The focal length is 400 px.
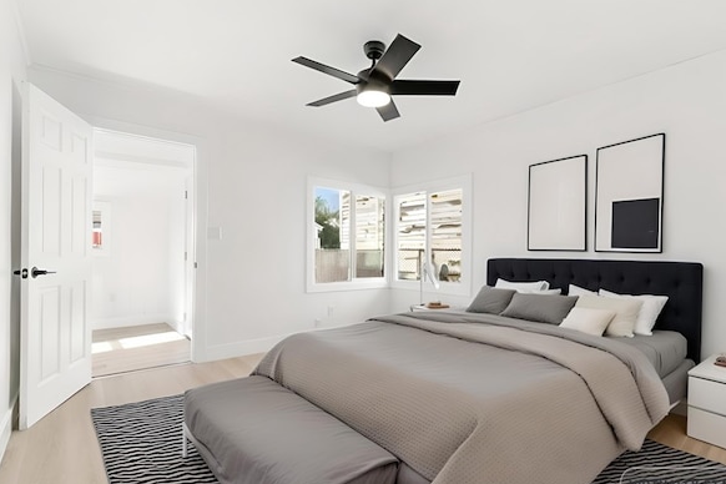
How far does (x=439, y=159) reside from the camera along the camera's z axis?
4961mm

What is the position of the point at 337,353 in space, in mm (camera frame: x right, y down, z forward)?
(-141, 626, 2257)

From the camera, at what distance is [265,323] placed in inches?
178

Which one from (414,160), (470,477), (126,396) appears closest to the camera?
(470,477)

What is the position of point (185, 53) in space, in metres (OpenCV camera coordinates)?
(-1.28, -1.37, 2.99)

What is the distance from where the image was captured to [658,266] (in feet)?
9.66

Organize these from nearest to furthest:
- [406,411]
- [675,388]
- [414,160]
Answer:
1. [406,411]
2. [675,388]
3. [414,160]

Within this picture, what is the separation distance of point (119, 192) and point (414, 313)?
16.0 ft

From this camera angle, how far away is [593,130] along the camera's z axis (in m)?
3.46

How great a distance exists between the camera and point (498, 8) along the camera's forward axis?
7.73 feet

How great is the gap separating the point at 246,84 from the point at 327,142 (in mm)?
1671

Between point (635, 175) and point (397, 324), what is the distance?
7.38 ft

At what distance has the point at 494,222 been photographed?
4324 millimetres

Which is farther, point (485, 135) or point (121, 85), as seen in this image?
point (485, 135)

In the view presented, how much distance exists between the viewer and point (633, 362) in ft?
6.93

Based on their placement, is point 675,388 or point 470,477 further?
point 675,388

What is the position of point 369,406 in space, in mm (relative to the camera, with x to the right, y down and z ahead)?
(32, 735, 1796)

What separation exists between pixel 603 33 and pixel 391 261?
366 centimetres

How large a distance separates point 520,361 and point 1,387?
2.89 metres

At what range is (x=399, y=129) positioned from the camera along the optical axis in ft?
15.3

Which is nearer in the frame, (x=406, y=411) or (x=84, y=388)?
(x=406, y=411)

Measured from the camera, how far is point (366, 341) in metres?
2.54

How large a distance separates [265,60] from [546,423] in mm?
2948
